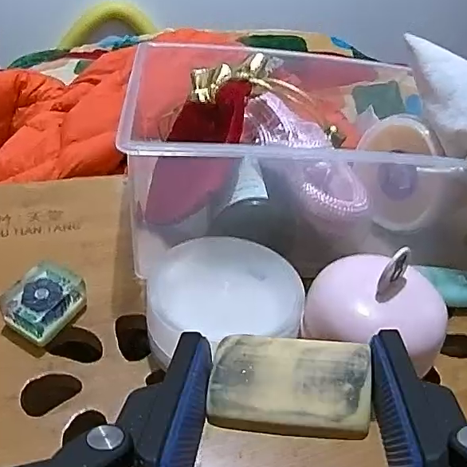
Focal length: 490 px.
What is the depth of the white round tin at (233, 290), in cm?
20.3
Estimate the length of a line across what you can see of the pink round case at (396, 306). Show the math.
Actual span ~ 5.8 cm
Edge pixels: (314, 279), (447, 324)
Apparent span = sqrt((447 - 314)**2 + (324 - 279)**2) = 140 px
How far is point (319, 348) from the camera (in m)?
0.119
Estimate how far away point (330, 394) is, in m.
0.111
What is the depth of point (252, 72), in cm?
24.5
